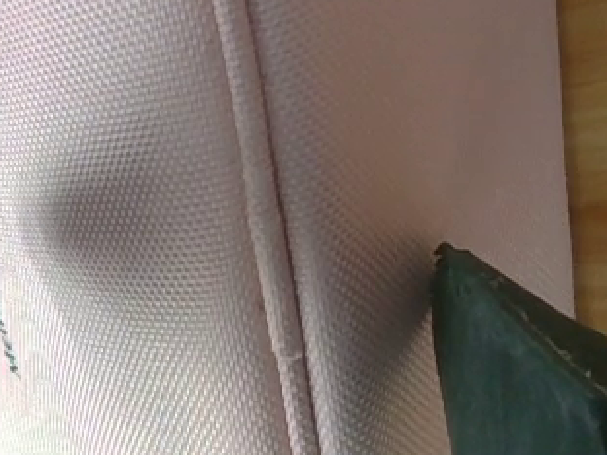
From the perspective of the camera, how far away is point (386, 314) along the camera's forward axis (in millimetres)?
140

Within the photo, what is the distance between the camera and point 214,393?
143 millimetres

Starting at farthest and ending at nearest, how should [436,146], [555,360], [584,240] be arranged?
[584,240] → [436,146] → [555,360]

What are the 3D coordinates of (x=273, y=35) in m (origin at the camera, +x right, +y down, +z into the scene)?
(-0.004, -0.027, 0.117)

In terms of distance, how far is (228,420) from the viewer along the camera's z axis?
5.64 inches

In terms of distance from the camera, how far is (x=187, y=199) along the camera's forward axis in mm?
131

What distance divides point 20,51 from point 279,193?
0.055 meters

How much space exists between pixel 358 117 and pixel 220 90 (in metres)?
0.022

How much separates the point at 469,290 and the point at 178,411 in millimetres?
58

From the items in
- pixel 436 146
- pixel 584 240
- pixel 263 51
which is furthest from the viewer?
pixel 584 240

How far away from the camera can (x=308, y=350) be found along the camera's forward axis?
134mm

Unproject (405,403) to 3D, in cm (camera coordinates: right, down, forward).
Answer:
(1.7, 3.0, 14.6)

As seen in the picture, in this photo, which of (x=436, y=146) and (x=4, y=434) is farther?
(x=4, y=434)

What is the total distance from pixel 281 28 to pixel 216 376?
0.059 m

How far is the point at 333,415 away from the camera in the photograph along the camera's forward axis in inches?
5.40

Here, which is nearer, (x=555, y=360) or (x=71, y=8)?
(x=555, y=360)

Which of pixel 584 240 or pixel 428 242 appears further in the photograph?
pixel 584 240

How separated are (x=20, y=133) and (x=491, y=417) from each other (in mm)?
95

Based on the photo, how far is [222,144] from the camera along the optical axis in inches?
4.88

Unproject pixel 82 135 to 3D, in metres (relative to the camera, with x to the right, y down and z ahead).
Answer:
(-0.038, -0.016, 0.138)

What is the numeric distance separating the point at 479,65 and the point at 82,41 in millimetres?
70

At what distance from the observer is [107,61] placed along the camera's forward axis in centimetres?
12.8

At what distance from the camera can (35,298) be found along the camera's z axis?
0.546ft
